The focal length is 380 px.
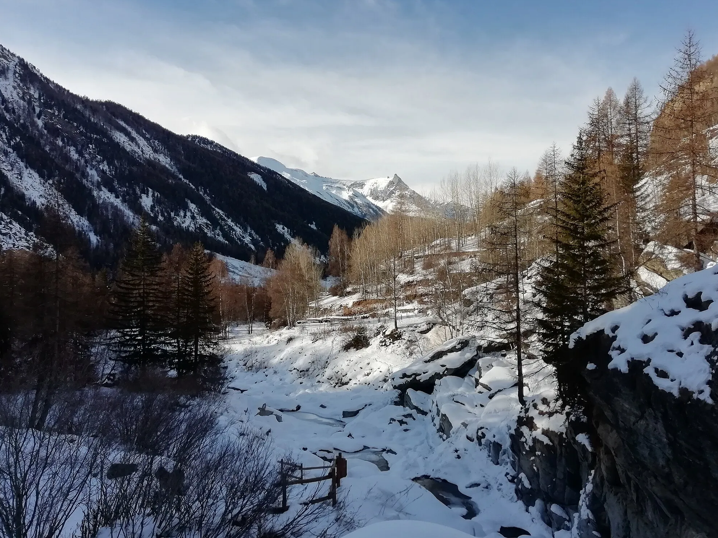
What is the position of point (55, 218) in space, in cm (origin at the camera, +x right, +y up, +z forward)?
(-1602, 267, 2024)

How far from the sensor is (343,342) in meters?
34.4

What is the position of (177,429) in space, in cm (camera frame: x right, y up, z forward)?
(-573, -506, 1212)

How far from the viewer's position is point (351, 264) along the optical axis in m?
68.0

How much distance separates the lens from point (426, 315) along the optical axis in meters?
36.8

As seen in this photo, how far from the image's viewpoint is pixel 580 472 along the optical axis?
35.6 ft

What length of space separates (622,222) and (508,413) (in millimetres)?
16030

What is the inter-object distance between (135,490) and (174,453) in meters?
3.02

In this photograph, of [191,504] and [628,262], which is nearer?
[191,504]

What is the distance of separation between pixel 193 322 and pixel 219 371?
432cm

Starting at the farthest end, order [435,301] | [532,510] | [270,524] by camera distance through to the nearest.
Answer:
[435,301]
[532,510]
[270,524]

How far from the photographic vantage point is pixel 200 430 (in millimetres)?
12221

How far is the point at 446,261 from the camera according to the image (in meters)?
35.5

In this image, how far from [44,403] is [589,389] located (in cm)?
1461

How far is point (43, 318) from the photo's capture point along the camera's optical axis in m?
19.7

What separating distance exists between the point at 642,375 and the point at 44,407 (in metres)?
14.1

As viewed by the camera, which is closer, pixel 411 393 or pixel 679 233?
pixel 679 233

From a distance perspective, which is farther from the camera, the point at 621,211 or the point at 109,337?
the point at 109,337

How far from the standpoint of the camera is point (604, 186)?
88.6 feet

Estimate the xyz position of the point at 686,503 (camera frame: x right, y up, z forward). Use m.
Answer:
(5.76, -4.11, 6.67)

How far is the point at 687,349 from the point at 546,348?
8424 millimetres

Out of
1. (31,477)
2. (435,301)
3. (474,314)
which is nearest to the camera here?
(31,477)

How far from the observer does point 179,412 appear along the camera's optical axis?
15.4 metres
